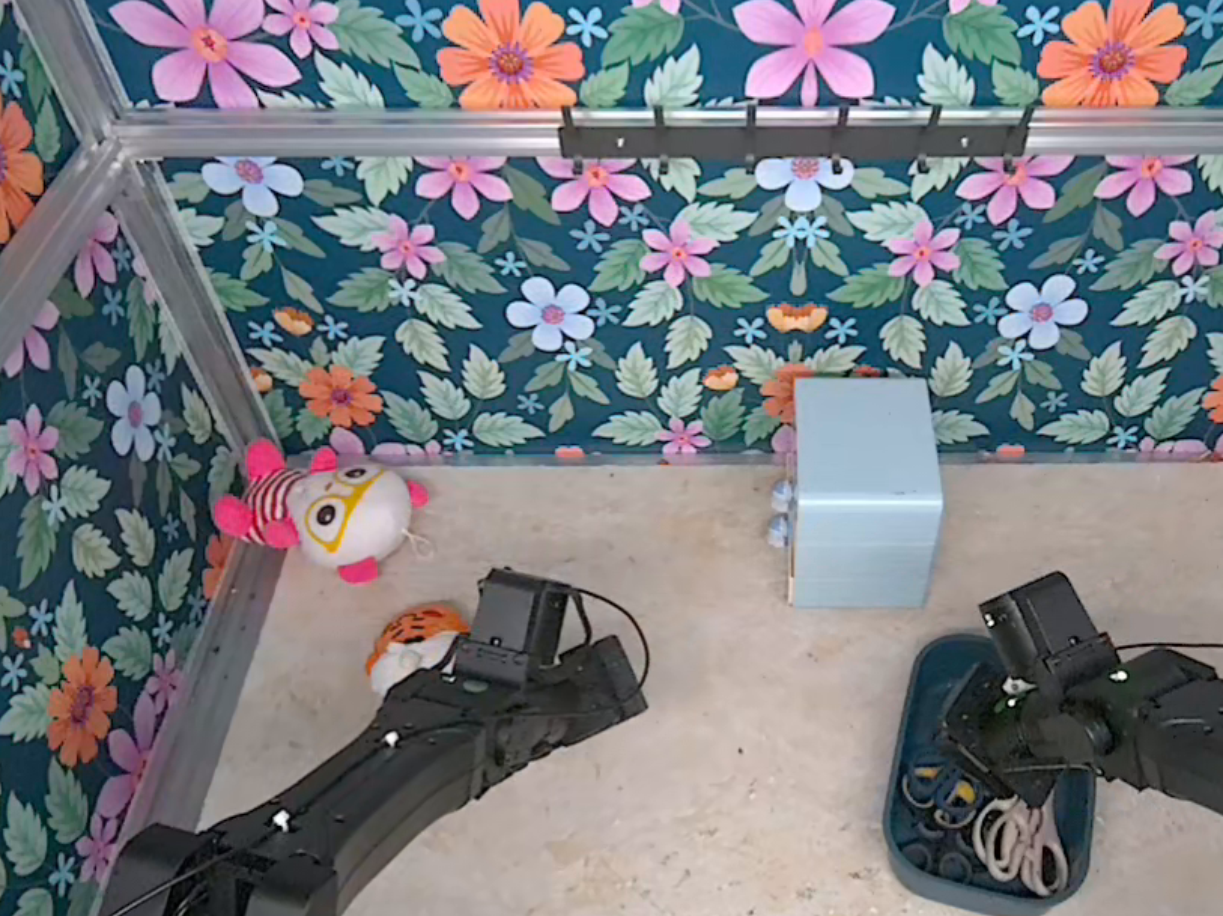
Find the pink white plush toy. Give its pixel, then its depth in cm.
(351, 518), 108.8 cm
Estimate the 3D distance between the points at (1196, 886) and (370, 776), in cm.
69.3
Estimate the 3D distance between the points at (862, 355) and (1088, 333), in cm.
23.6
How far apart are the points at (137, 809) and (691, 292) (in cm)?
72.1
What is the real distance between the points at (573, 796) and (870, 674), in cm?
29.9
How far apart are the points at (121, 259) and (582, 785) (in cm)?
63.8
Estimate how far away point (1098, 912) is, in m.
0.910
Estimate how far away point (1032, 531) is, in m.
1.179
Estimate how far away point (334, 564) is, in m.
1.095
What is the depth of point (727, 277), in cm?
109.0
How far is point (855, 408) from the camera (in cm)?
104.8
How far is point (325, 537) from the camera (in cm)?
108.6
